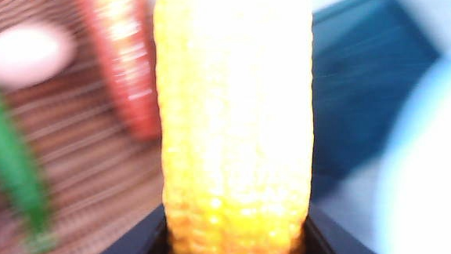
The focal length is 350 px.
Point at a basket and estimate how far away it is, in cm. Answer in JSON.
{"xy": [91, 168], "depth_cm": 28.1}
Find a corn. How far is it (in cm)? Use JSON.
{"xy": [236, 128], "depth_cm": 8.7}
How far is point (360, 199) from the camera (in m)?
0.328
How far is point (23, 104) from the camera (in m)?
0.288
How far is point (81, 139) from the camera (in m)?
0.288
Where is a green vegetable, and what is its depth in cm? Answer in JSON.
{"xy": [12, 159], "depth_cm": 24.9}
